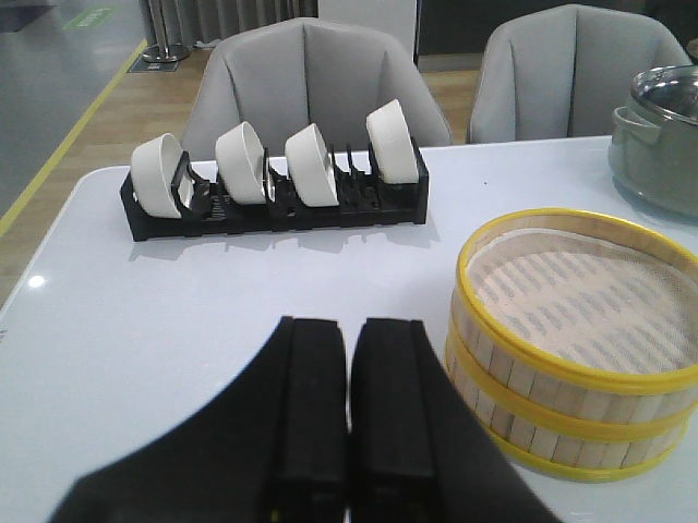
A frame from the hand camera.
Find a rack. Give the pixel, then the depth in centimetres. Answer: <273, 184>, 77 centimeters
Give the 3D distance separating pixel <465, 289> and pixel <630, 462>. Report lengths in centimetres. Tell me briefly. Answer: As the crow flies, pixel <465, 289> to pixel <630, 462> is 19 centimeters.
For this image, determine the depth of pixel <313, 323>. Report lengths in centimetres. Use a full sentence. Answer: As far as I can tell, pixel <313, 323> is 11 centimeters from the camera.
